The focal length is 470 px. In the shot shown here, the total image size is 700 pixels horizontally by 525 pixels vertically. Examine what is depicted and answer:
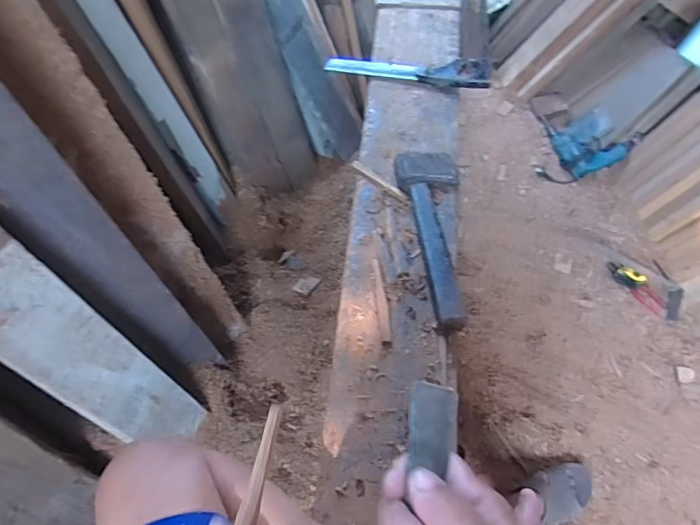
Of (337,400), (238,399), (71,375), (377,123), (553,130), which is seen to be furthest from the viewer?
(553,130)

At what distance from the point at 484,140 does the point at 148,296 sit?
1.230 m

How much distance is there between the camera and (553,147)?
1593 mm

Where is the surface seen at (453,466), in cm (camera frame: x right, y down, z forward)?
(6.2, 12.2, 28.3)

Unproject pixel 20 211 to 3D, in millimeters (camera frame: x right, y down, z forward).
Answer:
(-470, -73, 674)

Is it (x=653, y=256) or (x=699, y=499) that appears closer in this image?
(x=699, y=499)

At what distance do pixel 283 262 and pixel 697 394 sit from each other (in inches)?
44.96

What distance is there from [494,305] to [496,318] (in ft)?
0.134

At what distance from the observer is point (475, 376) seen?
1.280 metres

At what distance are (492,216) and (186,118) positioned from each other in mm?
949

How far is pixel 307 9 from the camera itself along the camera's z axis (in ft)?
4.260

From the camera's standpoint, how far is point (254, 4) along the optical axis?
1.143m

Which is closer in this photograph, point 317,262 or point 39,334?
point 39,334

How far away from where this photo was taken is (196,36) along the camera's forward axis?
1.073m

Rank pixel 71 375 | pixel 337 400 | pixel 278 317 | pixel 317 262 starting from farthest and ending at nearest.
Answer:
1. pixel 317 262
2. pixel 278 317
3. pixel 71 375
4. pixel 337 400

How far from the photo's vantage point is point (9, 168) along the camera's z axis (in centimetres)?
65.7

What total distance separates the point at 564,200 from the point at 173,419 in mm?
1304

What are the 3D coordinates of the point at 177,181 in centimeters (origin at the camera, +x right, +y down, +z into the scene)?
(-40.7, -19.1, 111.2)

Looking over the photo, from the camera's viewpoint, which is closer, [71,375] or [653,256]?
[71,375]

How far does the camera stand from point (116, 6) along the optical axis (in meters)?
0.922

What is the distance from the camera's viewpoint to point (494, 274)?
1423mm

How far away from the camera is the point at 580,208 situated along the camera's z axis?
1.510 metres

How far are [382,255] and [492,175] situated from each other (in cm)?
95.2
